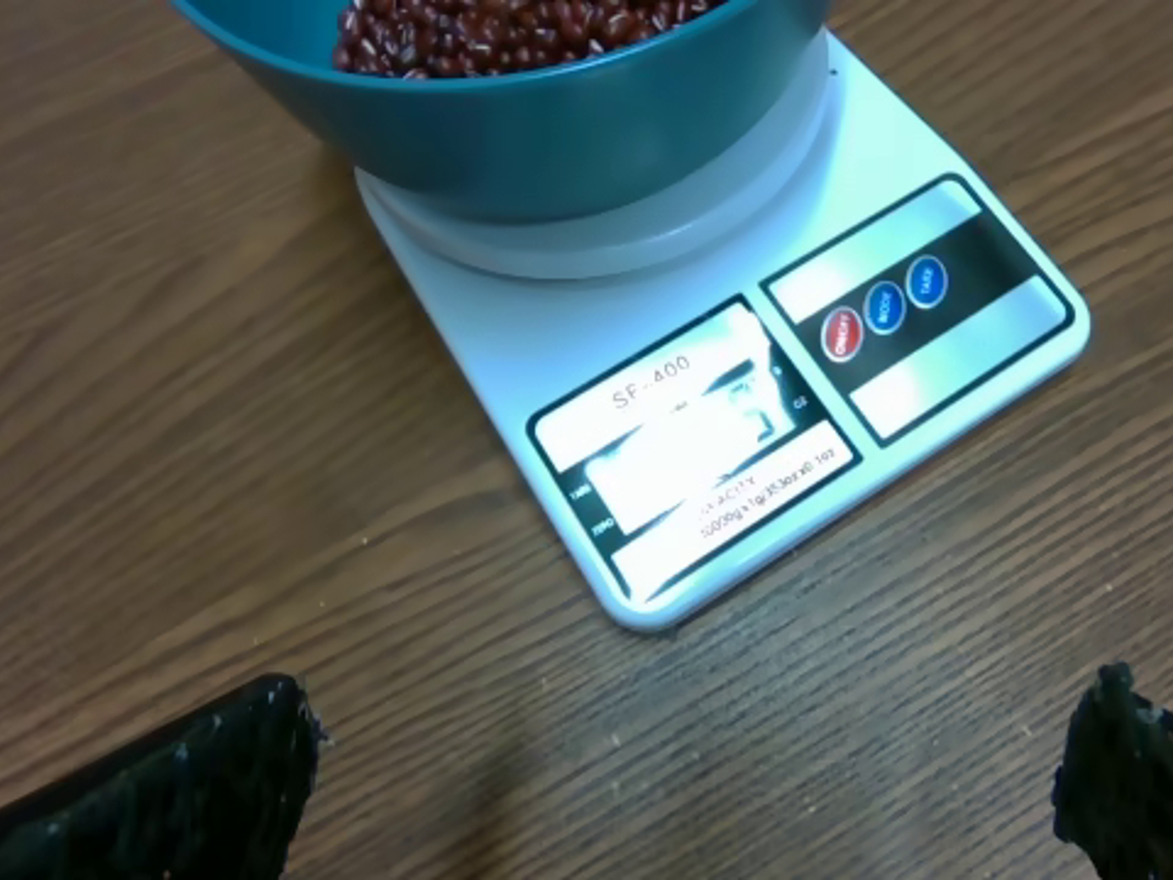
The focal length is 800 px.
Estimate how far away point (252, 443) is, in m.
0.230
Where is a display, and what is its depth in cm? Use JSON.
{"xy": [690, 443], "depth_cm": 20.2}
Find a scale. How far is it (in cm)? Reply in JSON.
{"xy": [734, 343], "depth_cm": 21.1}
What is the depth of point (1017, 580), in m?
0.202
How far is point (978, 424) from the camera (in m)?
0.219
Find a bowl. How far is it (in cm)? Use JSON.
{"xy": [543, 145], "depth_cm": 15.9}
